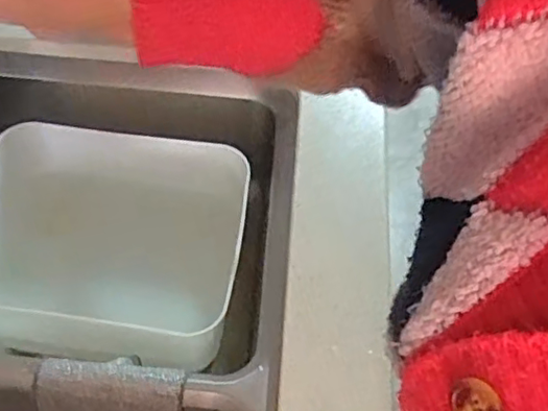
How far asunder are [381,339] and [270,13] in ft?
0.991

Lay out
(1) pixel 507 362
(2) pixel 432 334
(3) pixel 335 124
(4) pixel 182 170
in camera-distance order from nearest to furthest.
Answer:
(1) pixel 507 362 < (2) pixel 432 334 < (3) pixel 335 124 < (4) pixel 182 170

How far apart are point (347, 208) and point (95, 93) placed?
13.77 inches

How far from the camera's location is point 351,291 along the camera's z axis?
598 millimetres

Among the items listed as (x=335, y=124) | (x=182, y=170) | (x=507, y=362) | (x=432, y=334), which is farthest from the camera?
(x=182, y=170)

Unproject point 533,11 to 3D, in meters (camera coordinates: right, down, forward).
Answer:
(0.098, -0.072, 0.257)

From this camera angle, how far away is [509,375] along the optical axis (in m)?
0.245

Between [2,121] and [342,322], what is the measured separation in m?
0.487

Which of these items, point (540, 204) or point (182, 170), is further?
point (182, 170)

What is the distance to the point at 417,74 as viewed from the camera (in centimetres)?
43.7

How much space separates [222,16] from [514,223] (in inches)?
9.01

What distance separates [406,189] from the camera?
0.655 m

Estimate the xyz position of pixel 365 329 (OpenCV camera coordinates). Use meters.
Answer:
(0.083, 0.112, 0.576)

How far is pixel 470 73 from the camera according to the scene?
0.920ft

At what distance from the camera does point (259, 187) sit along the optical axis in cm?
78.5

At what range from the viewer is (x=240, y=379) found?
22.16 inches

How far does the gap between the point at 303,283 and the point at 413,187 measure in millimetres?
157

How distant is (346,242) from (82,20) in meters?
0.340

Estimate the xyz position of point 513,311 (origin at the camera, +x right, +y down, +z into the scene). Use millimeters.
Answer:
(92, 41, 249)

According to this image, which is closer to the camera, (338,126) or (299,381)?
(299,381)

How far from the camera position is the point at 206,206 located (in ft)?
2.665

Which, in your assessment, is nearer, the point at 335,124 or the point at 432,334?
the point at 432,334

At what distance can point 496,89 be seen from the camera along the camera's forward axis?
277 millimetres
